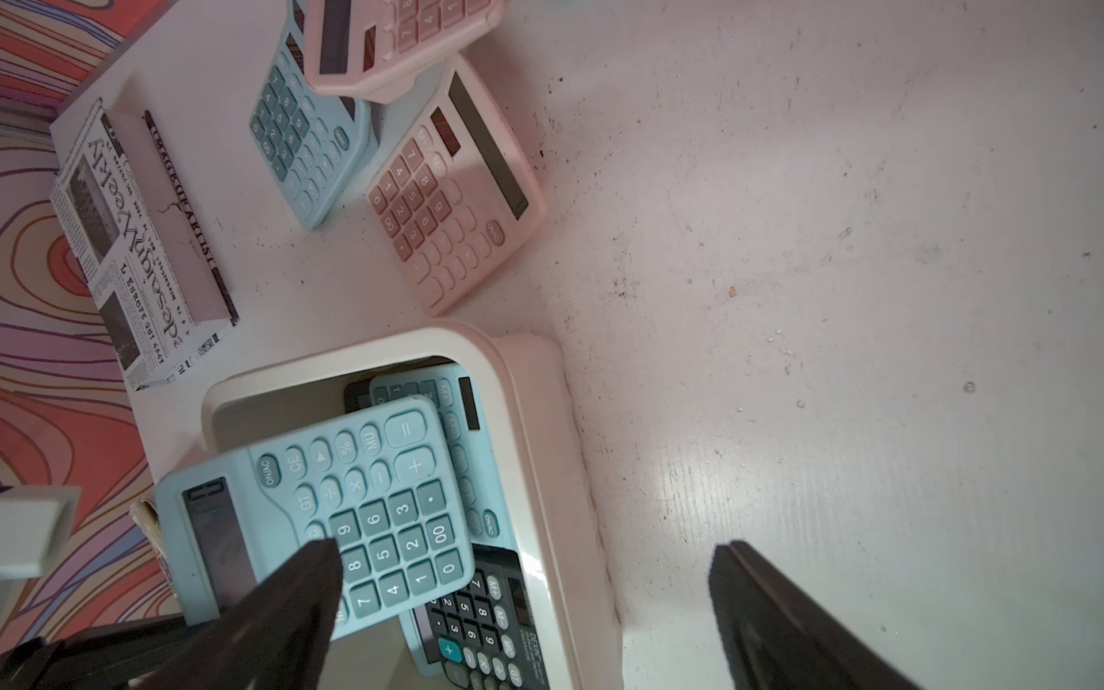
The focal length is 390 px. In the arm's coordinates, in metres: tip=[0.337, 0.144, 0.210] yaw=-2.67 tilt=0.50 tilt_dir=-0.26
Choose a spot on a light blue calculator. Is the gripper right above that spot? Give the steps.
Light blue calculator: at (334, 508)
Spot straight below the gripper: (639, 382)
Error right in the picture ~ -0.163 m
Error up in the picture ~ -0.063 m
Picture right, in the arm's axes = (cos(yaw), sin(yaw)) = (cos(-2.67), sin(-2.67)) = (-0.891, -0.454)
Picture up, in the arm's axes = (-sin(yaw), cos(yaw)) = (0.454, -0.891)
Move = error right * picture right + error up * picture up = -0.163 * (-0.891, -0.454) + (-0.063) * (0.454, -0.891) = (0.117, 0.130) m
New position = tip + move = (0.337, 0.144) + (0.117, 0.130) = (0.454, 0.274) m
Length of the move = sqrt(0.117**2 + 0.130**2) = 0.175 m
Lined up (within 0.02 m)? 0.175 >= 0.02, so no
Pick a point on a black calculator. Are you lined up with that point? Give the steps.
Black calculator: at (483, 614)
Spot straight below the gripper: (639, 382)
Error right in the picture ~ -0.098 m
Error up in the picture ~ -0.162 m
Picture right, in the arm's axes = (cos(yaw), sin(yaw)) = (cos(-2.67), sin(-2.67)) = (-0.891, -0.454)
Picture up, in the arm's axes = (-sin(yaw), cos(yaw)) = (0.454, -0.891)
Move = error right * picture right + error up * picture up = -0.098 * (-0.891, -0.454) + (-0.162) * (0.454, -0.891) = (0.014, 0.189) m
New position = tip + move = (0.337, 0.144) + (0.014, 0.189) = (0.351, 0.333) m
Length of the move = sqrt(0.014**2 + 0.189**2) = 0.190 m
Lined up (within 0.02 m)? 0.190 >= 0.02, so no
